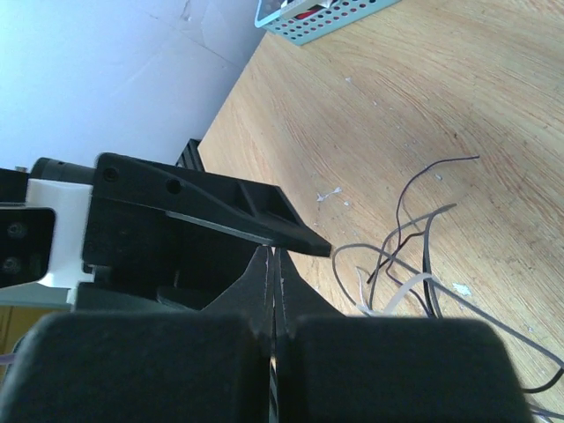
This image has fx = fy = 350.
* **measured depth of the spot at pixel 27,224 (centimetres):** 16.5
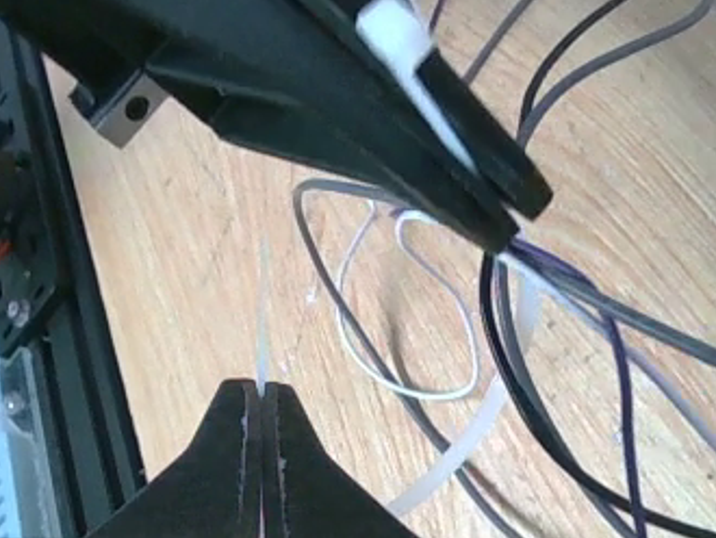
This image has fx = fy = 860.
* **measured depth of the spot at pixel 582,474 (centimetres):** 23.5
